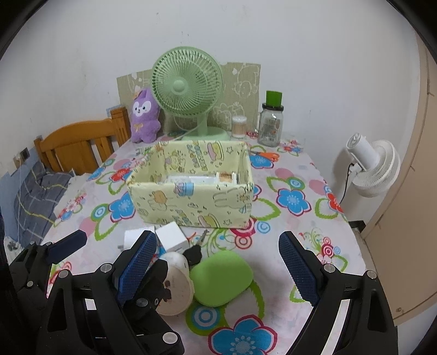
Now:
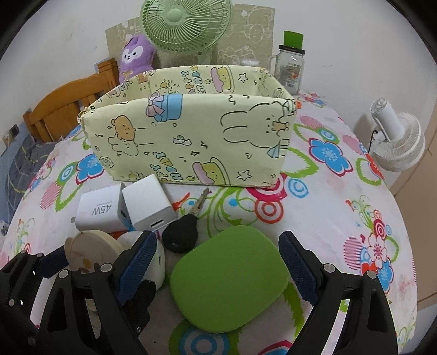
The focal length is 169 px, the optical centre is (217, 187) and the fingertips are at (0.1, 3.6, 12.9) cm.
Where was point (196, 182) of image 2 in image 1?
[199, 226]
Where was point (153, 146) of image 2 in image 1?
[176, 207]
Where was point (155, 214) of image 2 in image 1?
[178, 244]
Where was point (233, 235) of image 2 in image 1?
[222, 256]
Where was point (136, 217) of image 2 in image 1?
[167, 246]
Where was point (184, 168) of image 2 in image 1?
[193, 219]
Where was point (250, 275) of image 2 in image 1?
[231, 276]
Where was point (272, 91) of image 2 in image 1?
[244, 169]
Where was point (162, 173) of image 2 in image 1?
[179, 220]
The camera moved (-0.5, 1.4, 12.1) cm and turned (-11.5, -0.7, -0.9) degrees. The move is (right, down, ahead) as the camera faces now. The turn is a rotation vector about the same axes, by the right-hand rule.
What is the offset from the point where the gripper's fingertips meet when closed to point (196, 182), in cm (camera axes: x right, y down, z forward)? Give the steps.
Match in image 1: (199, 226)
Lens distortion: small
With the camera's turn undone = (199, 226) rotated by (11.5, 0.7, 0.9) degrees = (201, 191)
Parallax in y = 191 - 182 = 9 px, too small to triangulate
Estimated depth ≈ 17.1 cm
Right of the camera = (x - centre x) × depth / focal length = (196 - 217) × 17.1 / 169 = -2.1 cm
Down from the camera = (y - centre y) × depth / focal length = (182 - 187) × 17.1 / 169 = -0.5 cm
From the fingertips = (right, down, depth) - fingertips = (-2.1, -0.5, 17.1) - (0.1, 3.6, 12.9) = (-2.2, -4.1, 4.2) cm
Between the fingers? no
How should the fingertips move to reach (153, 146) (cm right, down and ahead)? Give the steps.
Match in image 1: (176, 207)
Lens distortion: too large to triangulate
Estimated depth ≈ 13.4 cm
Right of the camera ≈ -5.5 cm
Down from the camera ≈ -3.5 cm
From the fingertips = (right, down, depth) - fingertips = (-5.5, -3.5, 13.4) - (0.1, 3.6, 12.9) = (-5.6, -7.1, 0.5) cm
Between the fingers? no
